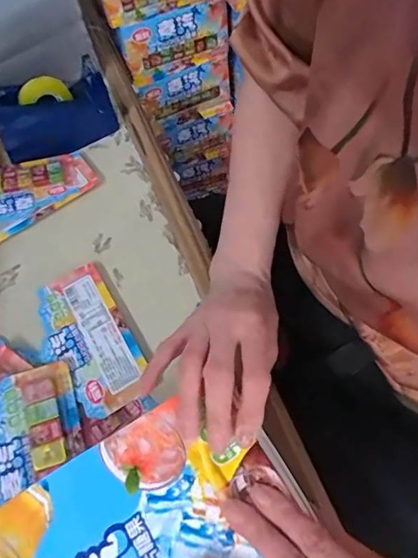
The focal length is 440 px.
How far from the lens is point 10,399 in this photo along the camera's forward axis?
1.267 ft

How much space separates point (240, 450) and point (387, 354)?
0.134 m

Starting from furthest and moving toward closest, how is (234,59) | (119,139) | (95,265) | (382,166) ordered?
(234,59), (119,139), (95,265), (382,166)

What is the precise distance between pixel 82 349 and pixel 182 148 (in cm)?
43.6

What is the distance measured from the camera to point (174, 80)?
0.629 meters

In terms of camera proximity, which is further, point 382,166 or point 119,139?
point 119,139

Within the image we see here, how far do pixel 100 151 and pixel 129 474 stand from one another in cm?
38.6

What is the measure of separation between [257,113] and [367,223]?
0.174 meters

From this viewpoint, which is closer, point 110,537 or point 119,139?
point 110,537

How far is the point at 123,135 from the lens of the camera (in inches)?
21.10

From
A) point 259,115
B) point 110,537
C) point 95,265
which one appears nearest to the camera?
point 110,537

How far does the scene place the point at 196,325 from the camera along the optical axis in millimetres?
321

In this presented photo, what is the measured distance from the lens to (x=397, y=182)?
207 mm

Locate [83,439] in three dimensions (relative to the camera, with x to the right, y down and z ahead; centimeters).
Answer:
(-10.6, 13.4, 38.1)

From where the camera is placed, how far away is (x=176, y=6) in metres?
0.541

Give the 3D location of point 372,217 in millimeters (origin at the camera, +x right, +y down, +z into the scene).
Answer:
(86, -33, 231)

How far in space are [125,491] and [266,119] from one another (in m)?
0.293

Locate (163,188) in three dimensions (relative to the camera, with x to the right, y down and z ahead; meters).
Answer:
(-0.052, -0.104, 0.495)

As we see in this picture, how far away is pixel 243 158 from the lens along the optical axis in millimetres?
368

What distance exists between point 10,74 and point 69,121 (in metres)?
0.091

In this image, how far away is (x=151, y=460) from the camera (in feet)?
0.930

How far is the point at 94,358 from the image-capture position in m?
0.407

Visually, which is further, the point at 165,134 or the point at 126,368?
the point at 165,134
